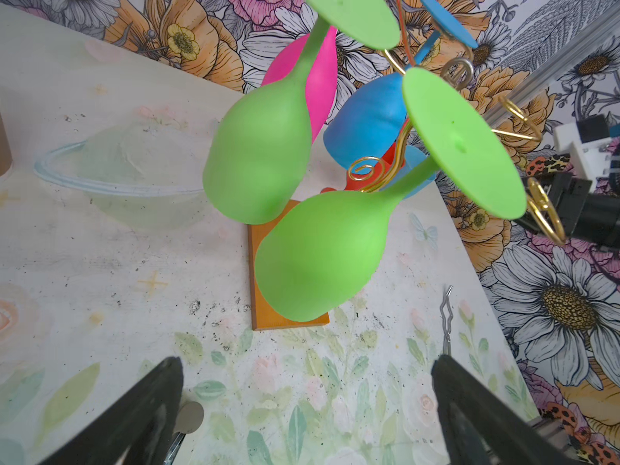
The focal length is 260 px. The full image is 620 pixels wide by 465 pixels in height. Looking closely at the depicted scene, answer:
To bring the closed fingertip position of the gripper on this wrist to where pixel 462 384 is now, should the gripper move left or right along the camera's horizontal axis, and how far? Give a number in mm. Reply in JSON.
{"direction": "right", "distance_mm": 49}

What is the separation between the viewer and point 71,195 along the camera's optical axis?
0.335 meters

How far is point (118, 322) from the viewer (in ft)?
0.995

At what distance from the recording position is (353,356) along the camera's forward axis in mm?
433

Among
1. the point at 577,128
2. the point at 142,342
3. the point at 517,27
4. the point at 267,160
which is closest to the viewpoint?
the point at 267,160

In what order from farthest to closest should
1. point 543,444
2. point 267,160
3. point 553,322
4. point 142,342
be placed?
point 553,322, point 142,342, point 267,160, point 543,444

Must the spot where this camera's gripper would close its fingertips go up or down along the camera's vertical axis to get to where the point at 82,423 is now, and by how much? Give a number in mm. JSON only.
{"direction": "down", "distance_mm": 124}

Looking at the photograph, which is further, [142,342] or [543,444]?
[142,342]

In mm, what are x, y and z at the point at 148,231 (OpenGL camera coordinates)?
(-224, 2, -361)

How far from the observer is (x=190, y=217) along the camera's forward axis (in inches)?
15.72

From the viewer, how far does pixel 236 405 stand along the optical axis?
325mm

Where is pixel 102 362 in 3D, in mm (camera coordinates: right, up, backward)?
(-221, -129, -282)

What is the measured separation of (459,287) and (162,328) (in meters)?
0.660

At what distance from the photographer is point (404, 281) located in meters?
0.578

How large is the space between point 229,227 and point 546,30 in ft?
2.761

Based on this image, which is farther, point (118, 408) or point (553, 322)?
point (553, 322)

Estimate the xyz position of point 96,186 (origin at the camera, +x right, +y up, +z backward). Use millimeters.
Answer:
(-292, 60, -354)

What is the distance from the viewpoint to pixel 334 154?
33.7cm

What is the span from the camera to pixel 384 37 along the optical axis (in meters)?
0.126

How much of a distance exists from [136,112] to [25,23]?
8.18 inches

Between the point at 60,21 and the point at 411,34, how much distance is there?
68.2cm

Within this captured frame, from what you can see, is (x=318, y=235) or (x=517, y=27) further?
(x=517, y=27)

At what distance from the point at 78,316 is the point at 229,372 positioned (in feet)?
0.581

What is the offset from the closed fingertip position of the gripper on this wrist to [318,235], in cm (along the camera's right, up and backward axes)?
(0.6, 4.6, -7.0)

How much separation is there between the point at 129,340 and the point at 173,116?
1.174 ft

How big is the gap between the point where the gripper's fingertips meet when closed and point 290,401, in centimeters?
30.8

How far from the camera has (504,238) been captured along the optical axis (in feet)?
2.494
